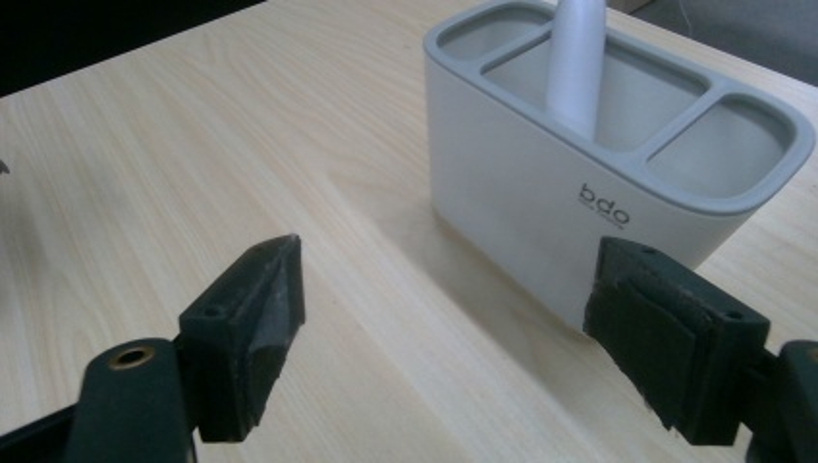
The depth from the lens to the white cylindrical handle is 181 mm.
